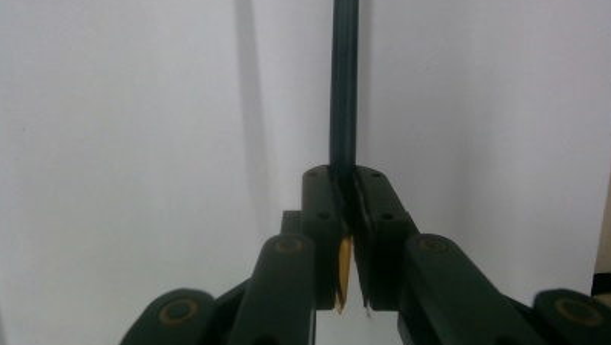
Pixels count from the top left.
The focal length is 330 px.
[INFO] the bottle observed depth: Not found.
